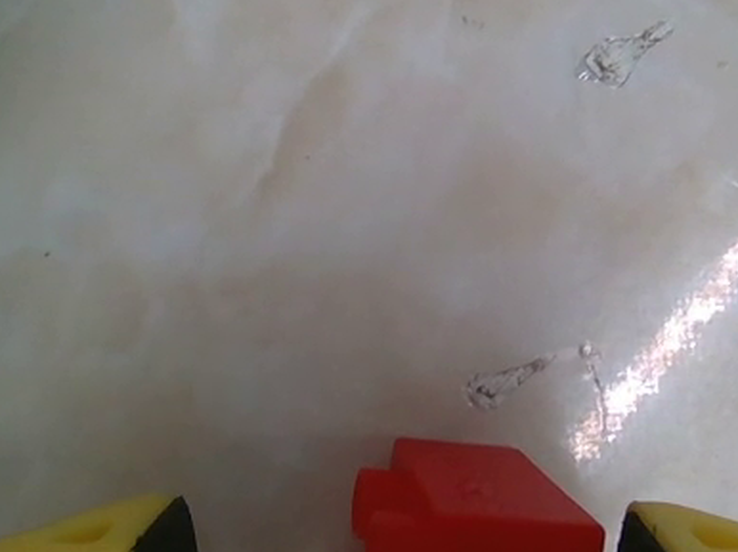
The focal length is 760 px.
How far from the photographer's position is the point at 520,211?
0.362 feet

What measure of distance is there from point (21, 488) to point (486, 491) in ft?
0.207

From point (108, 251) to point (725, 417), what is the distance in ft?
0.315

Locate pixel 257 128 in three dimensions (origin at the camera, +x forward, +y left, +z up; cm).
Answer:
(10.5, 1.5, 2.1)

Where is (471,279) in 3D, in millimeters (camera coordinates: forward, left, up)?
(110, -15, -1)

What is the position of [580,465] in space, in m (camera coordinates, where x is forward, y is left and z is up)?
(0.114, -0.032, -0.029)

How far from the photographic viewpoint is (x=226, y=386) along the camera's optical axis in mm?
107

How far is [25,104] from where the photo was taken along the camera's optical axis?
10.1 centimetres

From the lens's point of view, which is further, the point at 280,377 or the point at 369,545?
the point at 280,377

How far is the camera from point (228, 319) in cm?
10.6

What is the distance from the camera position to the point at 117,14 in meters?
0.102

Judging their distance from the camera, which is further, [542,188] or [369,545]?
[542,188]

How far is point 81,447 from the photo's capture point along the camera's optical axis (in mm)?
105

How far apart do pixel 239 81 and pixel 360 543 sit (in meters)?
0.068

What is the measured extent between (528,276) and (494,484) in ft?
0.107

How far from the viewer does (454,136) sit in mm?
109

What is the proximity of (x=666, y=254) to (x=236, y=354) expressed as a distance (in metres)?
0.066

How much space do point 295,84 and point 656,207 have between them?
5.7cm

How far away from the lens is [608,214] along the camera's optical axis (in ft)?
0.368

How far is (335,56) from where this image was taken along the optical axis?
106mm
